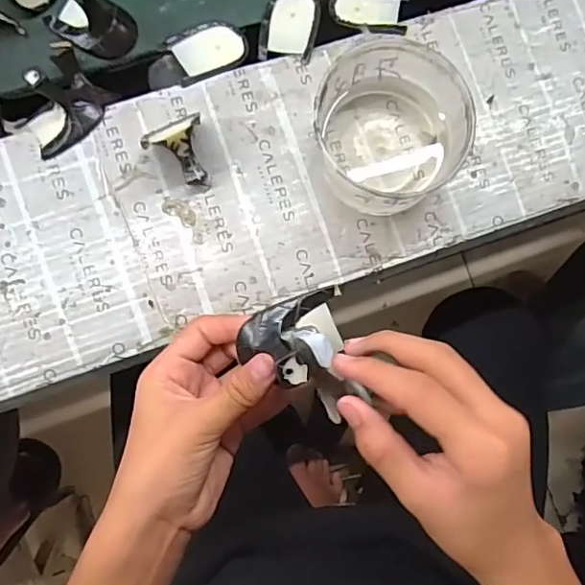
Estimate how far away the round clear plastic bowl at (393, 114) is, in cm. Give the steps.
Opposite edges: (389, 35), (389, 216)
Real size ≈ 14.2 cm
Size in pixels = 216 - 35 = 181 px
Focal length ≈ 540 px
Depth = focal length · real size / size in pixels = 540 · 14.2 / 181 = 42.4 cm
